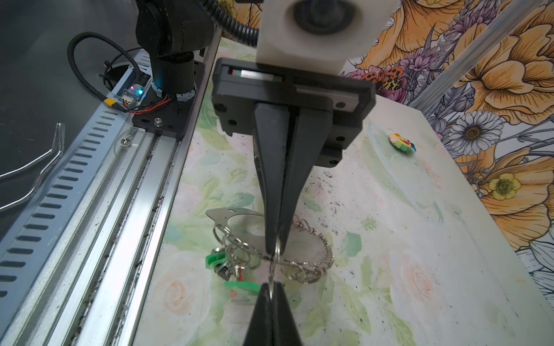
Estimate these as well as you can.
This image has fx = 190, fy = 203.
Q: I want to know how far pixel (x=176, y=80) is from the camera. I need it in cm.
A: 29.7 cm
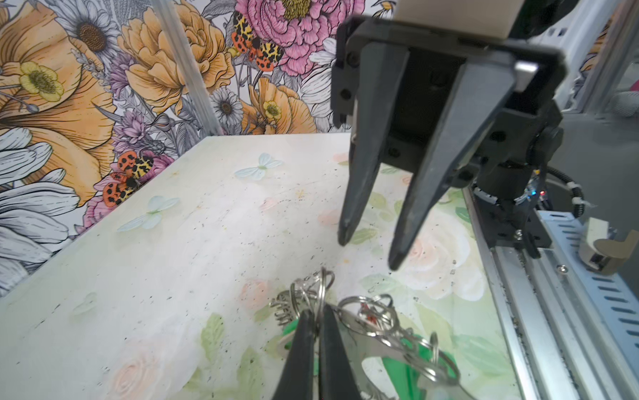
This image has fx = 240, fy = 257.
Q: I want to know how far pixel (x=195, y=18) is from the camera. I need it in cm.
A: 64.4 cm
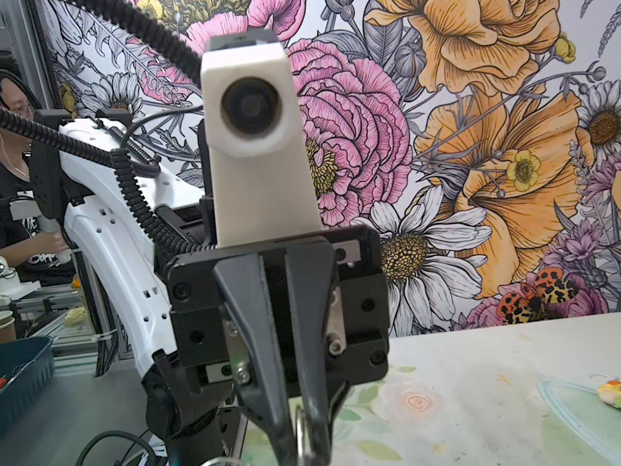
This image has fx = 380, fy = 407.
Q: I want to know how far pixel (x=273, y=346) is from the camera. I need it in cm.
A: 12.1 cm
